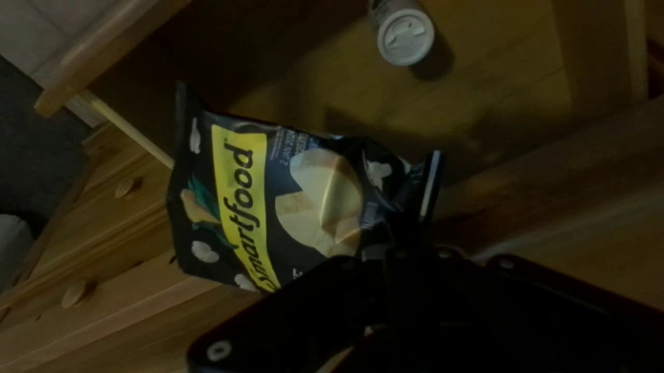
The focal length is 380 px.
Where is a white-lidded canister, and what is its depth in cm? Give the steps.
Position in the image: (402, 24)
Opposite edges: (377, 32), (434, 32)
Span in pixels = 434 − 377 = 57 px
True span ≈ 4.0 cm
Depth = focal length × true span ÷ span in pixels = 380 × 4.0 ÷ 57 = 26.7 cm
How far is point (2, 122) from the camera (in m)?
1.10
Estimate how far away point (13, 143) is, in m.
1.16
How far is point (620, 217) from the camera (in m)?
0.18
